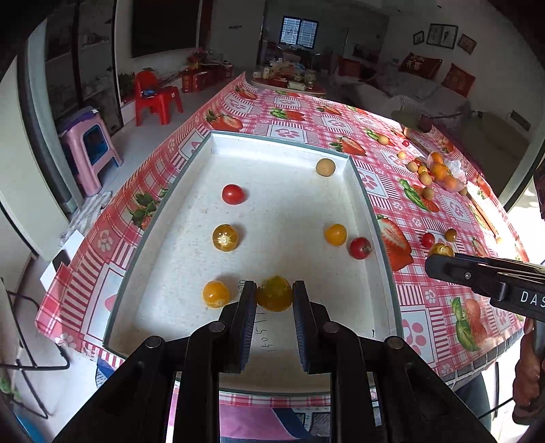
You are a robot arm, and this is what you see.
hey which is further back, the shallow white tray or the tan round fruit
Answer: tan round fruit
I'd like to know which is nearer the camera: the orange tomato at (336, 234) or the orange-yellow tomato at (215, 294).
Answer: orange-yellow tomato
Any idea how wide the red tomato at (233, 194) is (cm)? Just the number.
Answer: 2.3
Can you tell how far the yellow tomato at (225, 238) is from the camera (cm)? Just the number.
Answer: 17.4
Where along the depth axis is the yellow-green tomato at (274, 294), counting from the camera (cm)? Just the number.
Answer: 11.4
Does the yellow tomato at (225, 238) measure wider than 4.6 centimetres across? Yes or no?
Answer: No.
